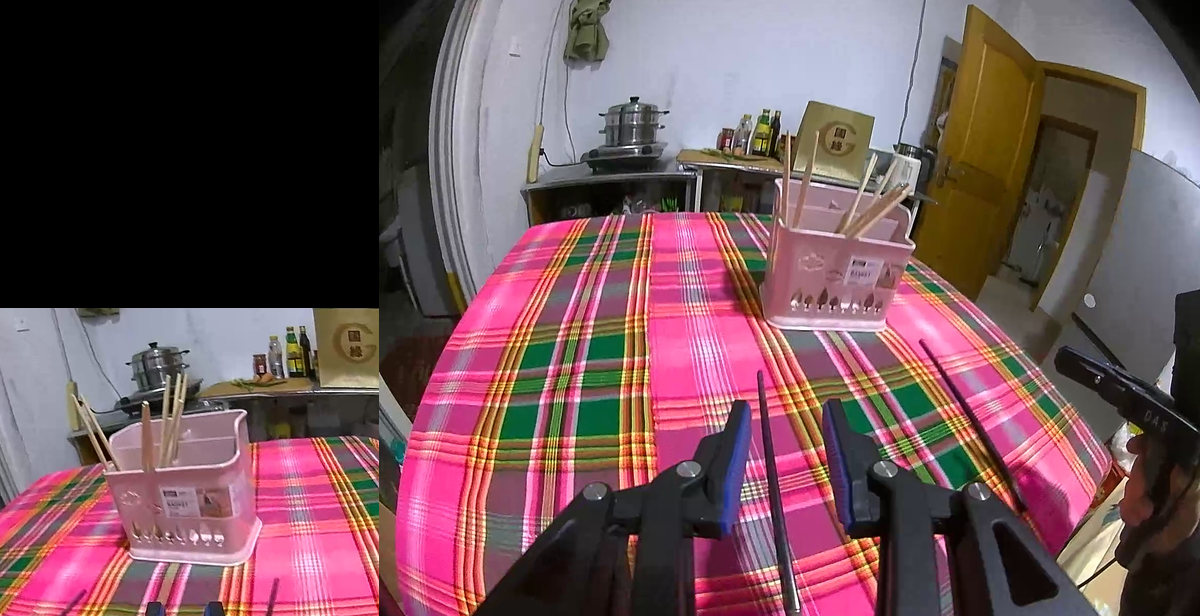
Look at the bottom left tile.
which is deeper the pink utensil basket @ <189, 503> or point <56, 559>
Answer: point <56, 559>
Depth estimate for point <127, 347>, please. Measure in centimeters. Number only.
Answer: 176.3
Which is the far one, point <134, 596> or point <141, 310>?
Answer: point <141, 310>
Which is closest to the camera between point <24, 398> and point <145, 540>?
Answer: point <145, 540>
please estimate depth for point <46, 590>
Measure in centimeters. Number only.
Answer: 34.0
